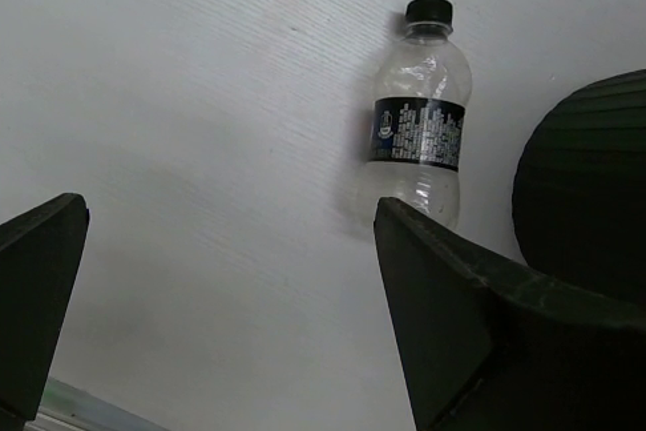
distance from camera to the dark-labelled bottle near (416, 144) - 312mm
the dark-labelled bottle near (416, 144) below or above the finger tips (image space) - above
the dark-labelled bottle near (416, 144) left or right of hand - right
